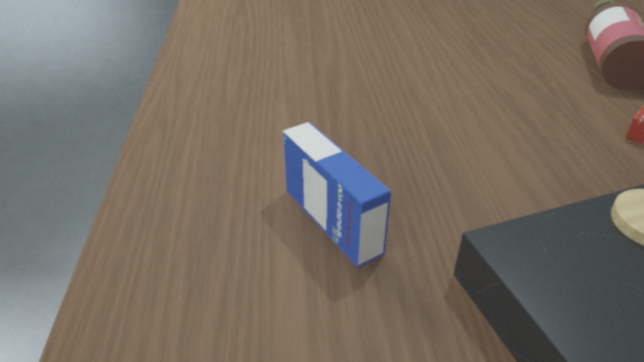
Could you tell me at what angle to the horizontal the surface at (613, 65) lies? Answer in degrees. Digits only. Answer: 90
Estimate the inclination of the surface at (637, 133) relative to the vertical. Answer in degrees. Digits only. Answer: 0
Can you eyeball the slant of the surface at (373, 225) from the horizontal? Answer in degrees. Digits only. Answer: 90
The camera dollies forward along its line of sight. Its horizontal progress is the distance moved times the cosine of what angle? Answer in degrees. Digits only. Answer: 38
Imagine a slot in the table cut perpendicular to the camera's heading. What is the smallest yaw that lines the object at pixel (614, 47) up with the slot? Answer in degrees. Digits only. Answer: 76
